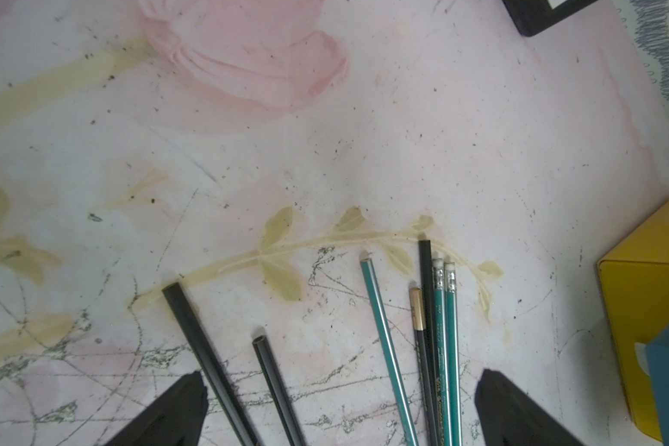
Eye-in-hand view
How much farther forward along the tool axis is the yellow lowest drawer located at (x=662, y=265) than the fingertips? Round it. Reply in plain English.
Still 14 cm.
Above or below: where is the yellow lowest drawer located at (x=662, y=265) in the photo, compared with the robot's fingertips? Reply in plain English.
In the photo, the yellow lowest drawer located at (x=662, y=265) is above the robot's fingertips.
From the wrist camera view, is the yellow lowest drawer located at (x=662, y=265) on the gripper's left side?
no
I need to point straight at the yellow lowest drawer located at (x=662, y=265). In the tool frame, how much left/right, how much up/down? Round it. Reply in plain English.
The gripper should go 27 cm right and 5 cm down.
